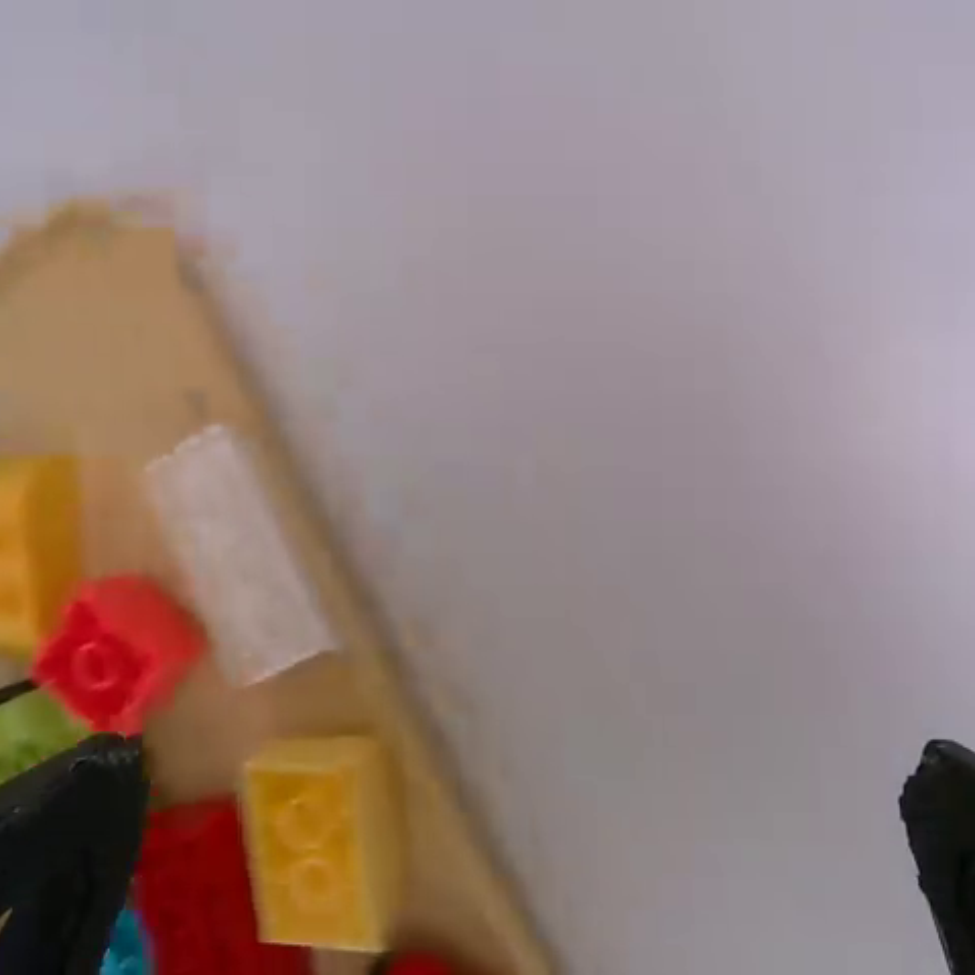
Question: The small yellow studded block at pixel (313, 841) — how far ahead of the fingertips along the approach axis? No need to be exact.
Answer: 66 mm.

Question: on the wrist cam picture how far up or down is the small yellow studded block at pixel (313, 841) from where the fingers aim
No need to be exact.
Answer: Down 89 mm.

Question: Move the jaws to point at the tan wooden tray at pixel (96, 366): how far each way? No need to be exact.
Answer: Left 121 mm; up 7 mm.

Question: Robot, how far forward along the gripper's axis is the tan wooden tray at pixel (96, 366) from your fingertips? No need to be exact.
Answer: 148 mm.

